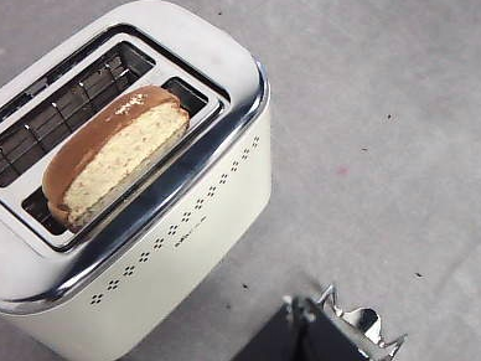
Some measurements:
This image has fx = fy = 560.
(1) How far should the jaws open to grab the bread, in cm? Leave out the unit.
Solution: 4.4
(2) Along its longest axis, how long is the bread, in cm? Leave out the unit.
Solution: 10.9
